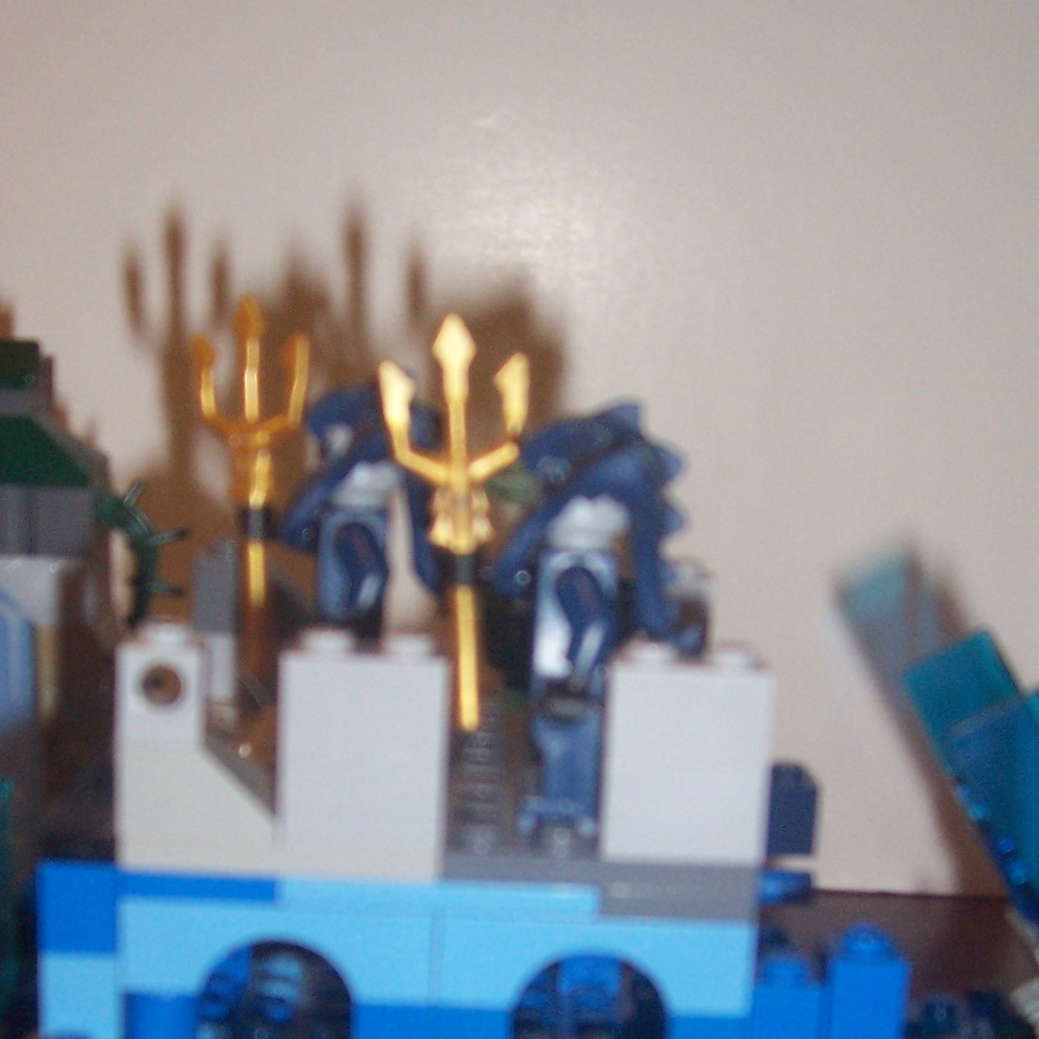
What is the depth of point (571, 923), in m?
0.207
